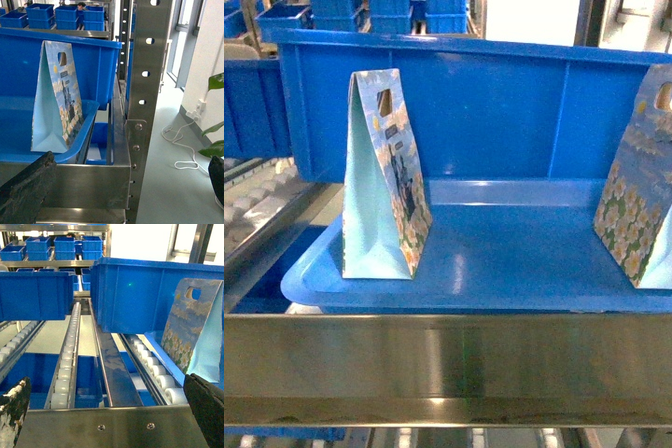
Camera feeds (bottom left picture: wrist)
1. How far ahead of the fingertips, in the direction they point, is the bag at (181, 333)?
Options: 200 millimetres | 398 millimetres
200 millimetres
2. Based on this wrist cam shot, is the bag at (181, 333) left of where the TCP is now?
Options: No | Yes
No
